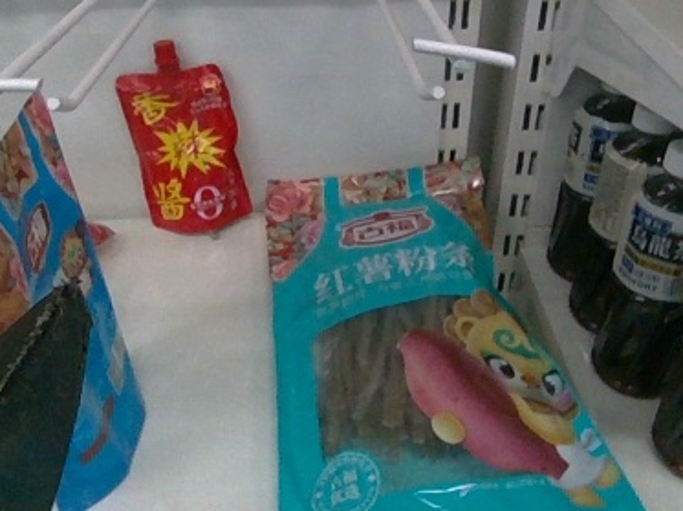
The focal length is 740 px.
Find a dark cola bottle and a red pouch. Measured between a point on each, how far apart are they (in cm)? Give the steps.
Dark cola bottle: at (607, 112), depth ≈ 61.2 cm
Red pouch: at (184, 127), depth ≈ 63.9 cm
Gap across the image ≈ 35.7 cm
Depth gap = 63.9 - 61.2 = 2.7 cm
Distance = sqrt(gap across the image^2 + depth gap^2) = sqrt(35.7^2 + 2.7^2) = 35.8 cm
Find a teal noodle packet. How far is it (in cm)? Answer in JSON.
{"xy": [440, 444], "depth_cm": 41.8}
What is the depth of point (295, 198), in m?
0.674
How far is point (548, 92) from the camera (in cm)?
65.8
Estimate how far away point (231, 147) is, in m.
0.653
